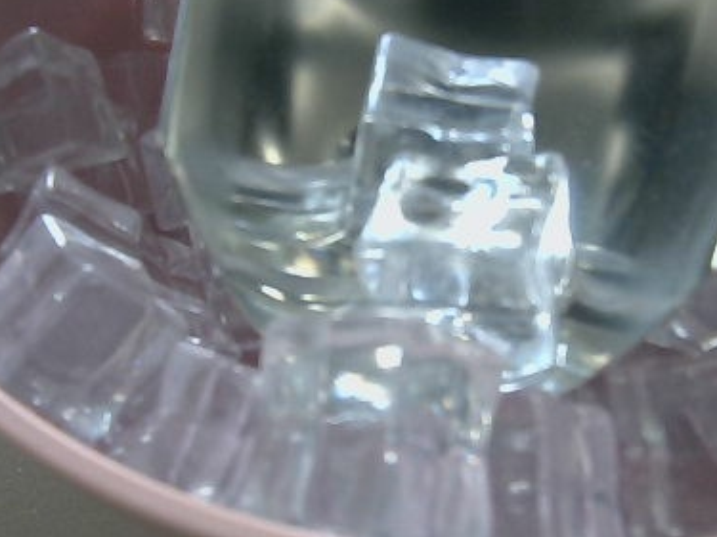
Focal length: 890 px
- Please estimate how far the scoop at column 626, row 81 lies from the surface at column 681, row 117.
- 1.5 centimeters
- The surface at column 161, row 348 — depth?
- 15.2 centimeters
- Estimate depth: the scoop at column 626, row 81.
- 18.3 centimeters
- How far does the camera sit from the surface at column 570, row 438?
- 13.0 centimeters
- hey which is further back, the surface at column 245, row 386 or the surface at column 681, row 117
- The surface at column 681, row 117
